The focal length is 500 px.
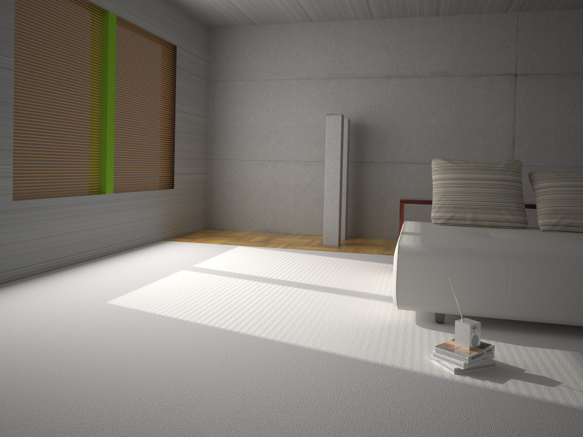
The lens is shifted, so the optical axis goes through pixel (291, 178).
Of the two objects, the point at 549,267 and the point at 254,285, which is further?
the point at 254,285

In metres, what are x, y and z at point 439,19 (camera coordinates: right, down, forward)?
(2.06, -2.20, 6.98)

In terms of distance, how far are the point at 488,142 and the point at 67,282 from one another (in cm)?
544

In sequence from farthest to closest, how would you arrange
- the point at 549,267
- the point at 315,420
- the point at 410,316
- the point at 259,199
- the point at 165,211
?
the point at 259,199 > the point at 165,211 > the point at 410,316 > the point at 549,267 > the point at 315,420

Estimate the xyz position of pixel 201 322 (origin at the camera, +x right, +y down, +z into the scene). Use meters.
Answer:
(-0.57, 0.92, 3.18)

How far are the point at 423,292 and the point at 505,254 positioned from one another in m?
0.55

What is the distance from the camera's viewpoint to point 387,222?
721cm

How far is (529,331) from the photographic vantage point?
10.4 ft

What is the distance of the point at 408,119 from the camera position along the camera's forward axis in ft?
23.3

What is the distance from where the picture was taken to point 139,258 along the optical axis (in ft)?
17.4

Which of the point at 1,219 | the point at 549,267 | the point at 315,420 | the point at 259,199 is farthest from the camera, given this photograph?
the point at 259,199

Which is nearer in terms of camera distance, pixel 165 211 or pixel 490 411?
pixel 490 411

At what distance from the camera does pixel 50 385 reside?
224 cm

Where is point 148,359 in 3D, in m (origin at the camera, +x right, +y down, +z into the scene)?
(-0.73, 0.93, 2.57)

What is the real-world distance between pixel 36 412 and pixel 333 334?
1620mm

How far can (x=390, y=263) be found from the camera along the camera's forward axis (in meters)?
5.36

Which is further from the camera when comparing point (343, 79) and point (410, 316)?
point (343, 79)

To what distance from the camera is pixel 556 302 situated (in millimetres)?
3027

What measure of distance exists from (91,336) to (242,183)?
194 inches

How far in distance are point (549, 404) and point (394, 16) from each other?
585 cm

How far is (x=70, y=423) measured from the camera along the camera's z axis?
192 cm

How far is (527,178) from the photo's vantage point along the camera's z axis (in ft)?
22.1

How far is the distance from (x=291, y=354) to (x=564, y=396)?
1.30 meters
